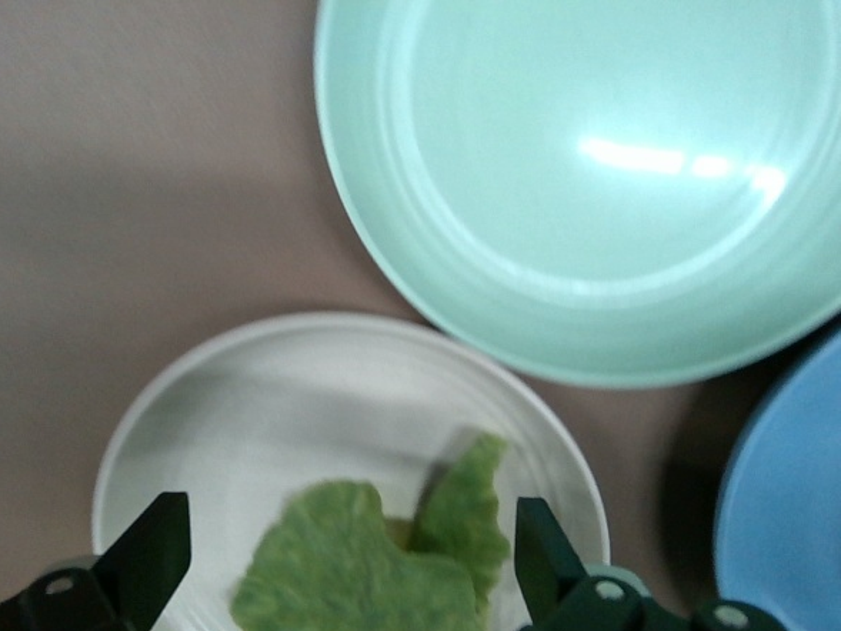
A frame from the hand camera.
Question: Seen in this image, does the gripper lie left or right of the beige plate @ column 257, row 396?
Answer: right

Question: Up or down: where is the lettuce in the image relative to the beige plate @ column 257, row 396?
Answer: down

